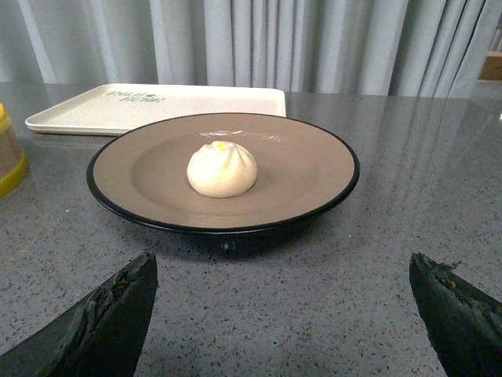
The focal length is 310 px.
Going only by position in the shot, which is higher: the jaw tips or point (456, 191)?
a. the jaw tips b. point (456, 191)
b
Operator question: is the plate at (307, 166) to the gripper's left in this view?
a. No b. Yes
a
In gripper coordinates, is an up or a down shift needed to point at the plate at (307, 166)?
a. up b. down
b
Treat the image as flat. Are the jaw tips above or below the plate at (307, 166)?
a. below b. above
a
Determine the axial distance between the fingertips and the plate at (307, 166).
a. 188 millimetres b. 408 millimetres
a
